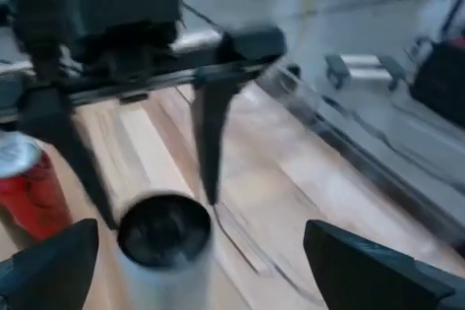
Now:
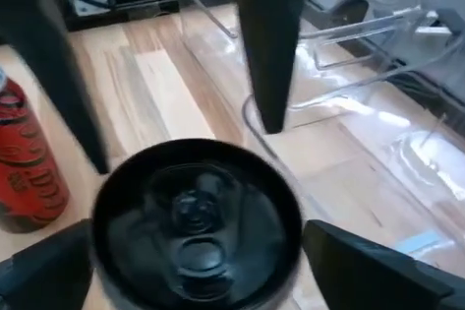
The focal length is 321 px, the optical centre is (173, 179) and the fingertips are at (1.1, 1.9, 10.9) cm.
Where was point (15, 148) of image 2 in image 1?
[45, 196]
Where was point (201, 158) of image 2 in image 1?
[166, 203]
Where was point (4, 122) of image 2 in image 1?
[39, 179]
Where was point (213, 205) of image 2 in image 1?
[176, 226]
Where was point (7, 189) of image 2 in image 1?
[36, 224]
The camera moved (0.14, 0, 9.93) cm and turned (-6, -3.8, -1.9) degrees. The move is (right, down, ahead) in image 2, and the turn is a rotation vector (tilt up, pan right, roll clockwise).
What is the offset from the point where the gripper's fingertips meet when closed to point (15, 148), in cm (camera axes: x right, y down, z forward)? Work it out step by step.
Match in image 1: (45, 196)
Lens distortion: small
With the camera's turn undone = (45, 196) rotated by (6, 3.8, 1.9) degrees = (69, 159)
Shift in x = 69 - 15 = 54 px
Pixels from centre = 69 - 173 = -104 px
Depth = (focal length × move right - pixels from centre × move ahead) / shift = (321 × 0.14 - (-104) × 9.93) / 54 = (44.94 - (-1032.72)) / 54 = 1077.66 / 54 = 20.0 cm
Right of the camera = (x - centre x) × depth / focal length = (15 - 173) × 20.0 / 321 = -9.8 cm
Down from the camera = (y - centre y) × depth / focal length = (148 - 179) × 20.0 / 321 = -1.9 cm
Offset = (right, down, depth) - fingertips = (-9.8, -1.9, 20.0) - (1.1, 1.9, 10.9) = (-10.9, -3.8, 9.1) cm
If I closed now, would that point be between the fingertips? no
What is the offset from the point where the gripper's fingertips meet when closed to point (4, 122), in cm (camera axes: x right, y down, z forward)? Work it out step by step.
Match in image 1: (39, 179)
Lens distortion: small
With the camera's turn undone = (39, 179) rotated by (6, 3.8, 1.9) degrees = (63, 142)
Shift in x = 63 - 4 = 59 px
Pixels from centre = 63 - 173 = -110 px
Depth = (focal length × move right - pixels from centre × move ahead) / shift = (321 × 0.14 - (-110) × 9.93) / 59 = (44.94 - (-1092.3)) / 59 = 1137.24 / 59 = 19.3 cm
Right of the camera = (x - centre x) × depth / focal length = (4 - 173) × 19.3 / 321 = -10.2 cm
Down from the camera = (y - centre y) × depth / focal length = (122 - 179) × 19.3 / 321 = -3.4 cm
Offset = (right, down, depth) - fingertips = (-10.2, -3.4, 19.3) - (1.1, 1.9, 10.9) = (-11.3, -5.3, 8.4) cm
If I closed now, would that point be between the fingertips? no
